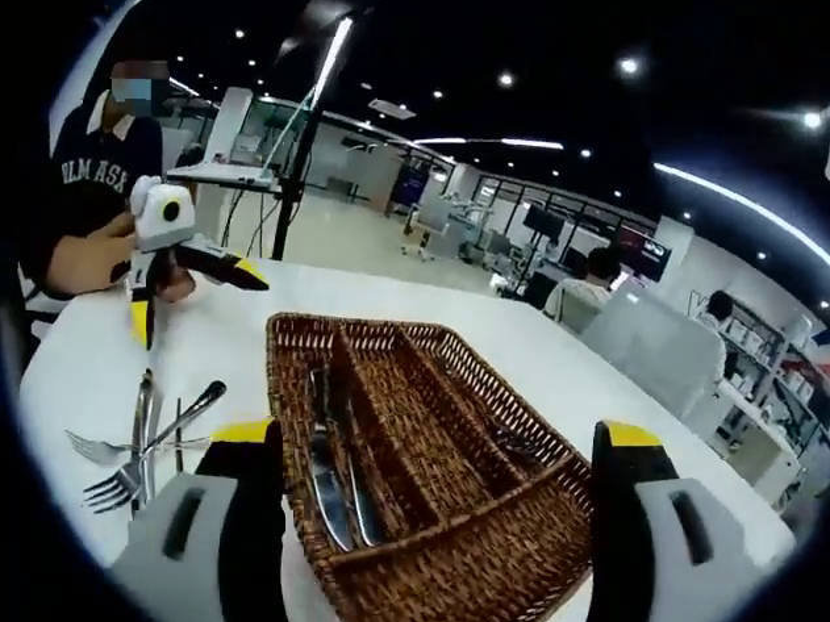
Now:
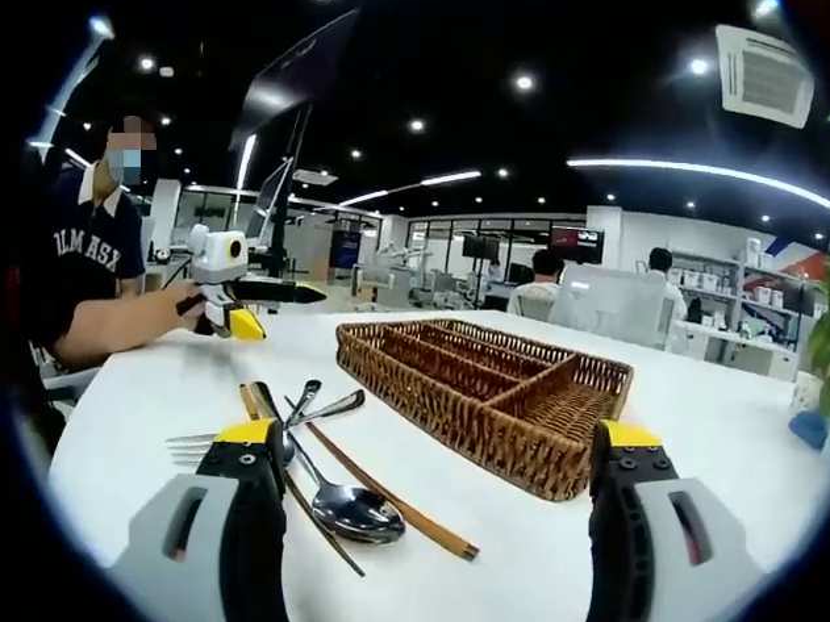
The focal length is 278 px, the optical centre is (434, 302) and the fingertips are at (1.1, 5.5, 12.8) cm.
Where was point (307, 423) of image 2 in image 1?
[176, 451]
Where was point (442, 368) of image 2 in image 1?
[363, 434]
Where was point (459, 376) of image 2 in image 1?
[375, 464]
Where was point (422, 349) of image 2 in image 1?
[355, 387]
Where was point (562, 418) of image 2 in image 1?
[490, 561]
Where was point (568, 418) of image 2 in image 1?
[499, 562]
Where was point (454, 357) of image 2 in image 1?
[382, 424]
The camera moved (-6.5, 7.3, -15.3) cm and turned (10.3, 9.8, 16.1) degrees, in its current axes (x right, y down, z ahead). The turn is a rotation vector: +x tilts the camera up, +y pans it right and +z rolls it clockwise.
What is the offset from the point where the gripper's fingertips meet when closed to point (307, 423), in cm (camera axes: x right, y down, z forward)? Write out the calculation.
Same point in image 1: (176, 451)
Lens distortion: too large to triangulate
Estimated depth ≈ 21.2 cm
Right of the camera ≈ -11.4 cm
Down from the camera ≈ 10.9 cm
Offset = (right, down, depth) - fingertips = (-11.4, 10.9, 21.2) - (1.1, 5.5, 12.8) = (-12.5, 5.4, 8.4) cm
If I closed now, would that point be between the fingertips? no
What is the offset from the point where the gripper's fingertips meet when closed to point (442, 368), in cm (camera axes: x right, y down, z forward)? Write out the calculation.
Same point in image 1: (363, 434)
Lens distortion: small
With the camera's turn undone = (363, 434) rotated by (-10.3, -9.8, -16.1) degrees = (353, 536)
Shift in y = 536 - 368 = 168 px
Pixels from centre = 536 - 302 = 234 px
Depth = (focal length * move down - pixels from centre * move ahead) / shift = (278 * 7.3 - 234 * (-15.3)) / 168 = (2029.4 - (-3580.2)) / 168 = 5609.6 / 168 = 33.4 cm
Right of the camera ≈ 1.0 cm
Down from the camera ≈ 8.2 cm
Offset = (right, down, depth) - fingertips = (1.0, 8.2, 33.4) - (1.1, 5.5, 12.8) = (-0.1, 2.7, 20.6) cm
If I closed now, would that point be between the fingertips? no
